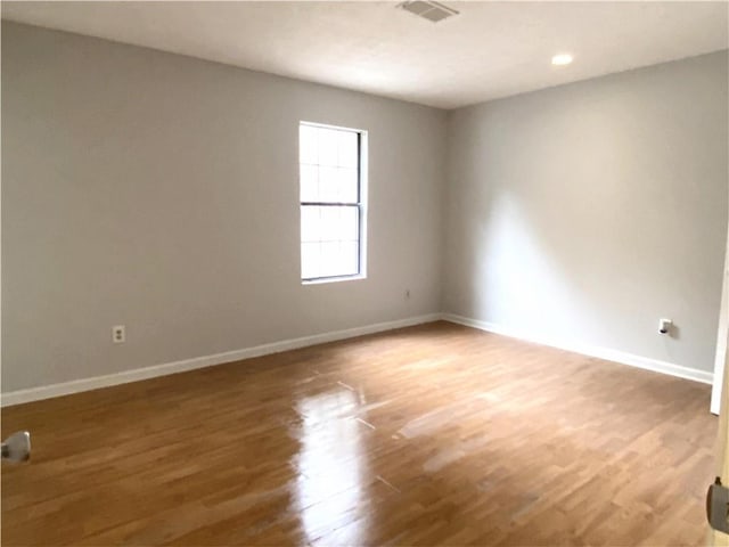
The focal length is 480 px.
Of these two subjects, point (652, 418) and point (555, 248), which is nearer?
point (652, 418)

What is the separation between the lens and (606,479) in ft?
7.68

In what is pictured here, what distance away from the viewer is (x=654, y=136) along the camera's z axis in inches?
152

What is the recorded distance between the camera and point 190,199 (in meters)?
3.80

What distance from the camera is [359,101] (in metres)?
4.78

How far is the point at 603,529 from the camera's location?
6.47ft

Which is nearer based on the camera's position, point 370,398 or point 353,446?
point 353,446

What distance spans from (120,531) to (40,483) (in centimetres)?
64

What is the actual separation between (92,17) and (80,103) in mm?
585

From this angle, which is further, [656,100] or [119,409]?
[656,100]

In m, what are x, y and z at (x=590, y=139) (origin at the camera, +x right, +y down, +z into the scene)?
(2.02, -1.20, 4.26)

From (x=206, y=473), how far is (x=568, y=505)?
1.71 metres

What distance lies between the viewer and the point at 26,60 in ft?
10.1

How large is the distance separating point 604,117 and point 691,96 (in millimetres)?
657

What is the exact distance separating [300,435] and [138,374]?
5.36ft

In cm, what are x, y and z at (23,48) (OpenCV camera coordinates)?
(-219, -144, 305)

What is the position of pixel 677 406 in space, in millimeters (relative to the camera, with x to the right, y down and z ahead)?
(2136, 907, 3256)

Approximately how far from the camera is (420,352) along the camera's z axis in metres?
4.44

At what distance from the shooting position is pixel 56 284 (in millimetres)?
3285

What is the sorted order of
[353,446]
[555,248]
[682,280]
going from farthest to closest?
[555,248] → [682,280] → [353,446]

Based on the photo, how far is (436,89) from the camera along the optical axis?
464 centimetres

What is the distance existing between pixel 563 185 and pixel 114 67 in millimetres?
3879

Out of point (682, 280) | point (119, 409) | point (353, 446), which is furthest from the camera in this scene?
point (682, 280)
